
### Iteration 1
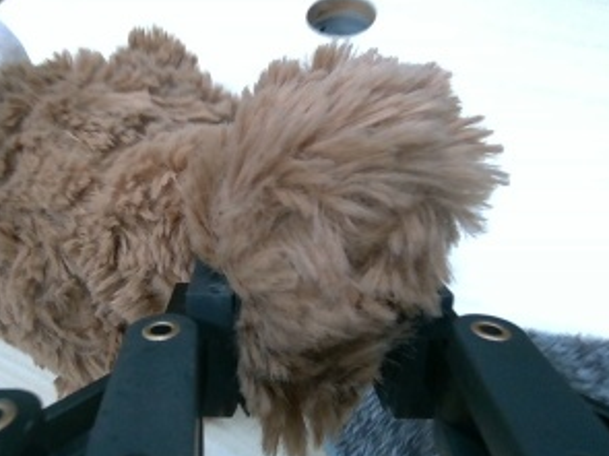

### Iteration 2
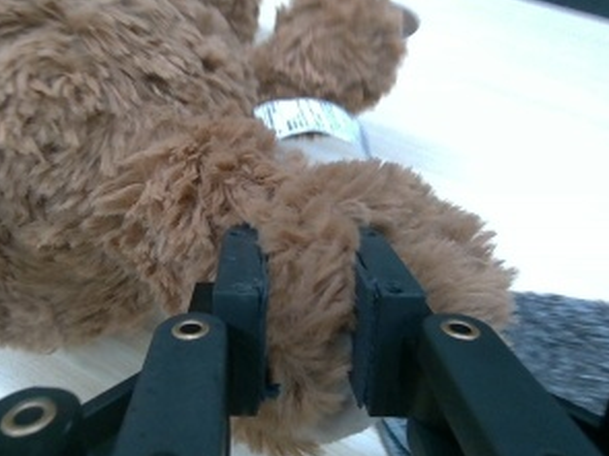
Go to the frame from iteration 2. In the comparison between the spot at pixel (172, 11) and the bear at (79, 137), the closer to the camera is the bear at (79, 137).
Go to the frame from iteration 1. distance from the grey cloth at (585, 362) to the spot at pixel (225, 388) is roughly 179 mm
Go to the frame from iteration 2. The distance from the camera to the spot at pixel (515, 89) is 322 mm.
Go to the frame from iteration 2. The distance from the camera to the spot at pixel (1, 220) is 116 mm.
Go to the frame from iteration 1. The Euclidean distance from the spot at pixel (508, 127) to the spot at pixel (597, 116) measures 49 mm.
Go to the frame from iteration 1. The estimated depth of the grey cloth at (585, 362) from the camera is 201 mm.
